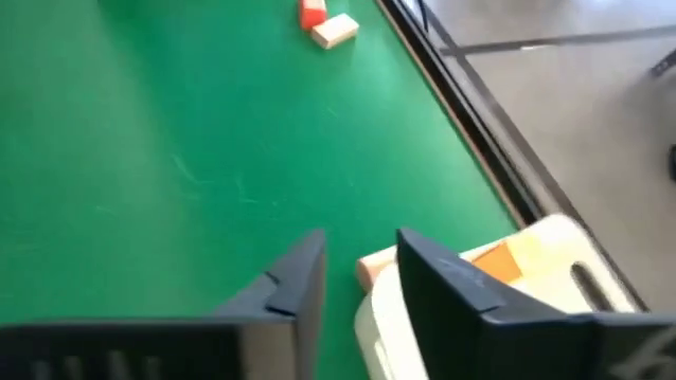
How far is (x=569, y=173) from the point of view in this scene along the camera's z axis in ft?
5.441

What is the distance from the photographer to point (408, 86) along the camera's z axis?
1.471 feet

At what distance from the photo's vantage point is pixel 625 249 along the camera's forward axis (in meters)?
1.491

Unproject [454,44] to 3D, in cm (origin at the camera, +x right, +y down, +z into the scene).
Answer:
(68.7, -85.9, 202.6)

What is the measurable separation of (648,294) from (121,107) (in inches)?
74.56

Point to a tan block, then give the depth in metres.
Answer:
(336,32), 0.449 metres

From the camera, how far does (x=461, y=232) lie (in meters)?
0.354

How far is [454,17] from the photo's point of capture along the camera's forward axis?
7.165 ft

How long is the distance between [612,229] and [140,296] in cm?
188.2

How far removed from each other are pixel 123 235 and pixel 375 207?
226 millimetres

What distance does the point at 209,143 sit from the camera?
0.344 meters

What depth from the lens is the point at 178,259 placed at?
0.282 metres

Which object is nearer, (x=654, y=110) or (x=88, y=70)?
(x=88, y=70)

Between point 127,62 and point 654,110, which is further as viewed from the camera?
point 654,110

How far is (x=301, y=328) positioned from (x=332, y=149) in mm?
318

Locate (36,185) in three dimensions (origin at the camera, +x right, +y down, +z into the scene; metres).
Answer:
(-0.256, -0.004, 0.288)

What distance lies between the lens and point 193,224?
29.9 centimetres

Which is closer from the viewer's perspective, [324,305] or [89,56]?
[324,305]
